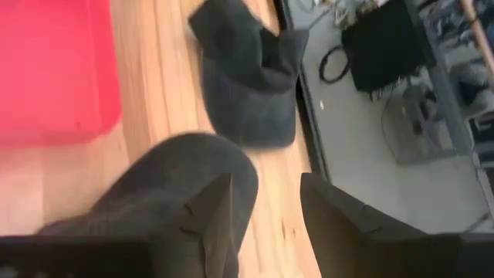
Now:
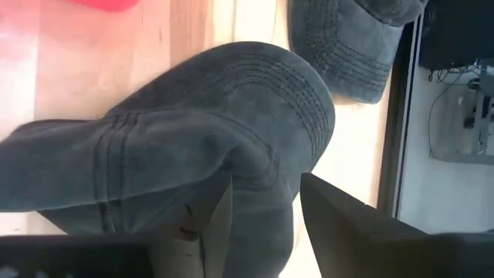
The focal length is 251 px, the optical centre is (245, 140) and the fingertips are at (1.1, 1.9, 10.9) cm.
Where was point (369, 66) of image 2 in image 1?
[271, 124]
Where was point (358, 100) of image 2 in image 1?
[274, 147]
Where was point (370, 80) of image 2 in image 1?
[277, 133]
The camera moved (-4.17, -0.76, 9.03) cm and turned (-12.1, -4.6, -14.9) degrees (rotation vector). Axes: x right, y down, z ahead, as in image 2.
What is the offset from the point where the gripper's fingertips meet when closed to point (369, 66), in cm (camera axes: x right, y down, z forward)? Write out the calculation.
Same point in image 1: (271, 124)
Lens distortion: small
Without the rotation = (271, 124) rotated by (12.1, 4.6, 14.9) degrees = (303, 80)
Shift in x = 303 - 369 = -66 px
Pixels from centre = 303 - 245 = 58 px
Depth = (focal length × move right - pixels from centre × move ahead) / shift = (251 × (-4.17) - 58 × 9.03) / (-66) = (-1046.67 - 523.74) / (-66) = -1570.41 / (-66) = 23.8 cm
Right of the camera = (x - centre x) × depth / focal length = (369 - 245) × 23.8 / 251 = 11.8 cm
Down from the camera = (y - centre y) × depth / focal length = (66 - 140) × 23.8 / 251 = -7.0 cm
Offset = (right, down, depth) - fingertips = (11.8, -7.0, 23.8) - (1.1, 1.9, 10.9) = (10.7, -8.9, 12.9) cm
Would closing now pinch that exact spot? no
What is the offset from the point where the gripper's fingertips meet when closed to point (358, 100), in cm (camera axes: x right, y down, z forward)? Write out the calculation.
Same point in image 1: (274, 147)
Lens distortion: small
Without the rotation = (274, 147) rotated by (12.1, 4.6, 14.9) degrees = (299, 104)
Shift in x = 299 - 358 = -59 px
Pixels from centre = 299 - 245 = 54 px
Depth = (focal length × move right - pixels from centre × move ahead) / shift = (251 × (-4.17) - 54 × 9.03) / (-59) = (-1046.67 - 487.62) / (-59) = -1534.29 / (-59) = 26.0 cm
Right of the camera = (x - centre x) × depth / focal length = (358 - 245) × 26.0 / 251 = 11.7 cm
Down from the camera = (y - centre y) × depth / focal length = (100 - 140) × 26.0 / 251 = -4.1 cm
Offset = (right, down, depth) - fingertips = (11.7, -4.1, 26.0) - (1.1, 1.9, 10.9) = (10.6, -6.0, 15.1) cm
Would closing now pinch that exact spot? no
